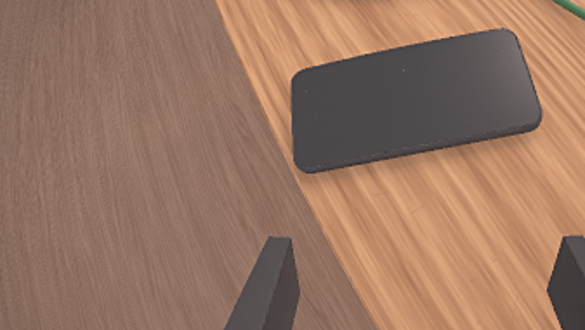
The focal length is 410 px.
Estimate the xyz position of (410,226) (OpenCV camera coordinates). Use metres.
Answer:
(0.061, 0.033, 0.208)

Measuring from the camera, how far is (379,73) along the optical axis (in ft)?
0.77

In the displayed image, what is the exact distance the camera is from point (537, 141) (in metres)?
0.19

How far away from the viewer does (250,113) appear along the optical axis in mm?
1158

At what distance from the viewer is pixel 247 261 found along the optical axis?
101.6 cm

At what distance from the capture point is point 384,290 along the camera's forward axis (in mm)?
202

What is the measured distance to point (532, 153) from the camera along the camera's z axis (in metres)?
0.19

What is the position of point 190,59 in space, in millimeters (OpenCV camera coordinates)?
(-352, -342, 1335)

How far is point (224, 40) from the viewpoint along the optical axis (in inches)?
51.26

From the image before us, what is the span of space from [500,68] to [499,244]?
99 mm

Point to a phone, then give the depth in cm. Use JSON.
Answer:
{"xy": [412, 101], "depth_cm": 22.1}

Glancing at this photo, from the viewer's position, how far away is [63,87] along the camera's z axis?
1.62m
